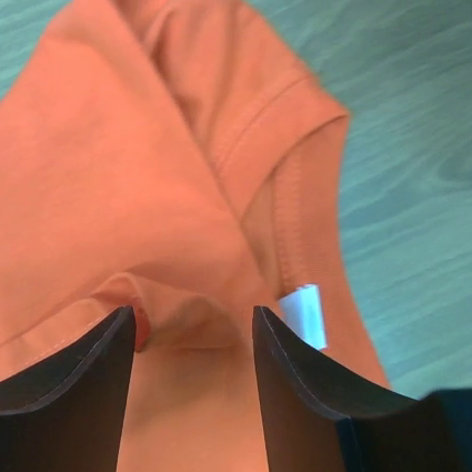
Need to know: does aligning with the orange fabric at (151, 170) require a leftward move of the jaws? (Y/N)
Y.
If the gripper moves 6 inches in the direction it points, is it still short of the orange fabric at (151, 170), or not? (Y/N)
N.
